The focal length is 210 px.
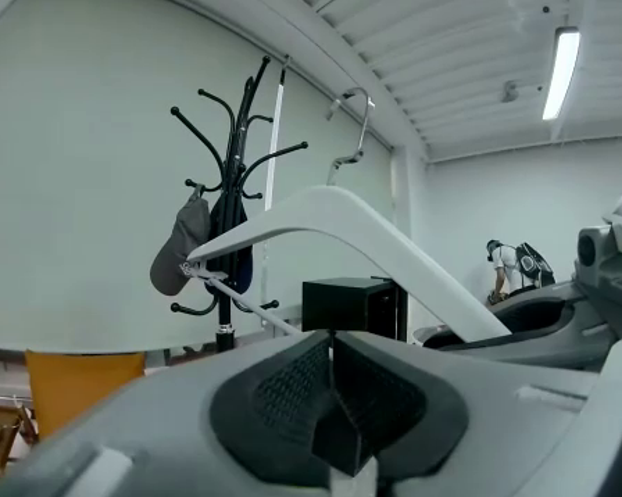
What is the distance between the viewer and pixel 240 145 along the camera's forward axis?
1.790 feet

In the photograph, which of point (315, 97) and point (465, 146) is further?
point (465, 146)

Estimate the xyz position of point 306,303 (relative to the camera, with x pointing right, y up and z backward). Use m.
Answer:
(-0.026, -0.277, -1.047)

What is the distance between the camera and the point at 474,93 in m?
1.554

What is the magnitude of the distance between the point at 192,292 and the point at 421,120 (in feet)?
10.051

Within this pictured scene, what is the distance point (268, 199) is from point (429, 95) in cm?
219.6

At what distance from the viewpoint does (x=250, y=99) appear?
547 mm

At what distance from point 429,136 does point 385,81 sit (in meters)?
1.357

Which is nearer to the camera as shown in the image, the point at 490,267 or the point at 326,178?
the point at 326,178

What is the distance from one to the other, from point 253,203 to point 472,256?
314.9 cm

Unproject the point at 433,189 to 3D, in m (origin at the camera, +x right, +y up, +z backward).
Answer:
(2.018, 0.959, -3.016)

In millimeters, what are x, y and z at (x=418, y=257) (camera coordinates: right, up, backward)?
(66, -6, -120)

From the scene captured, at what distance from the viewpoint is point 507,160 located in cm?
224.6

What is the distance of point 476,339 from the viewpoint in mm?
93

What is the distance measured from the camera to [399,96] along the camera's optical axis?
1890 millimetres

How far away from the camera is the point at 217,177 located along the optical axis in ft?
3.167

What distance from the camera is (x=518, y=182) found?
7.089ft

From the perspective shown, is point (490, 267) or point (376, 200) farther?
point (490, 267)

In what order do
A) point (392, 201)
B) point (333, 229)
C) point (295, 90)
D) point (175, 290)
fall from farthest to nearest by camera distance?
point (392, 201) > point (295, 90) > point (175, 290) > point (333, 229)

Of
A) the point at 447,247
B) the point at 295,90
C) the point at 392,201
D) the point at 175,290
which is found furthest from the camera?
the point at 447,247

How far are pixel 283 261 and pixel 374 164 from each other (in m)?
1.603

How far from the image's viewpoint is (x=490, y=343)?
7.9 centimetres

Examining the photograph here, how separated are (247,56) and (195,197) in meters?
1.223
